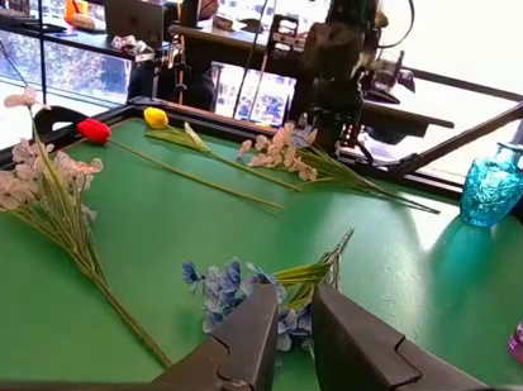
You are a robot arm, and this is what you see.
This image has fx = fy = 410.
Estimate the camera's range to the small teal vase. It's 63.1 centimetres away.
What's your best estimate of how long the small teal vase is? I'd put the small teal vase at 13.9 centimetres.
